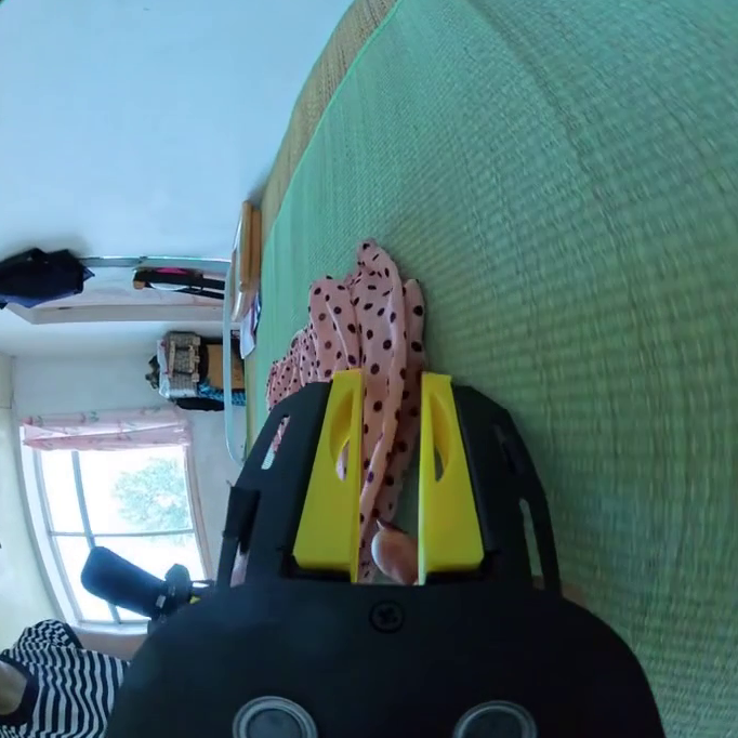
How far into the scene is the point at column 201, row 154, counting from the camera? Roughly 898 millimeters.
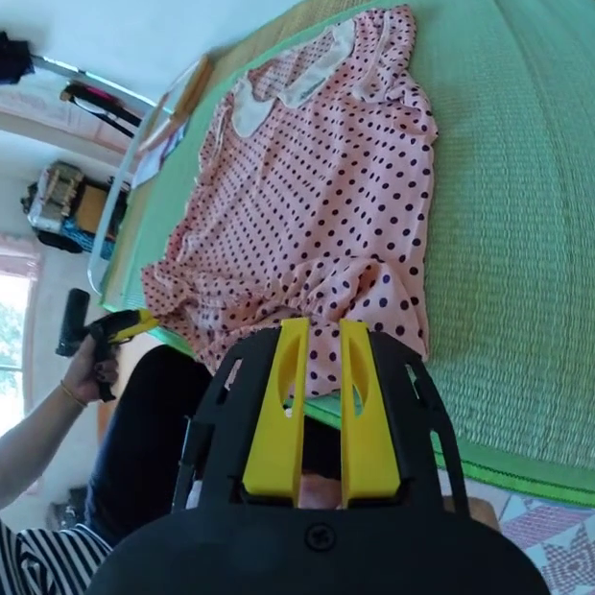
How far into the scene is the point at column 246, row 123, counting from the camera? Roughly 606 millimeters.
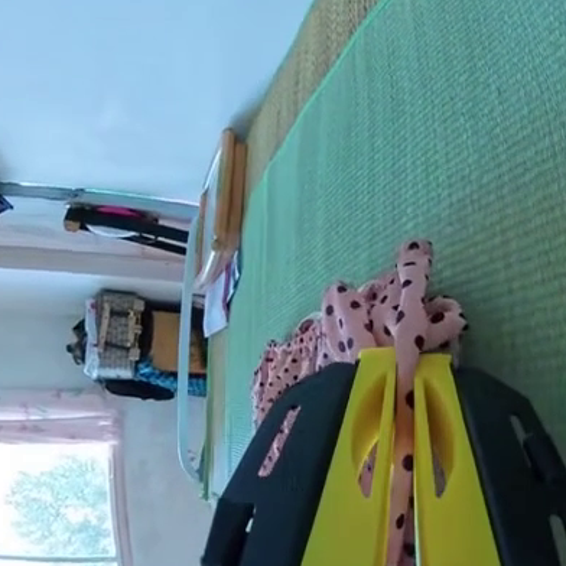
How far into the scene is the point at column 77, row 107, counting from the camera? Roughly 1305 millimeters.
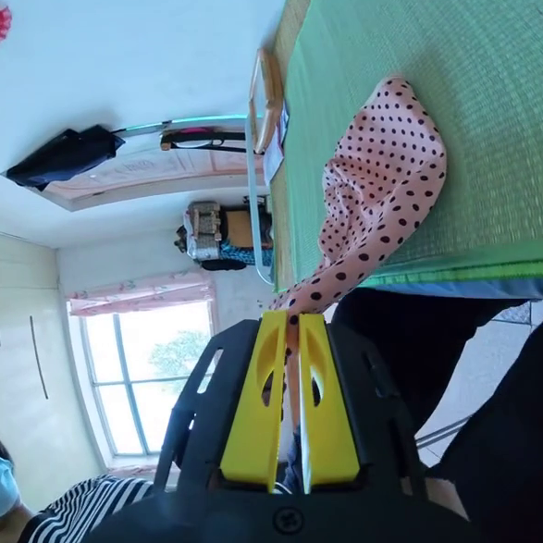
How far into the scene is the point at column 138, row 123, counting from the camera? Roughly 1591 millimeters.
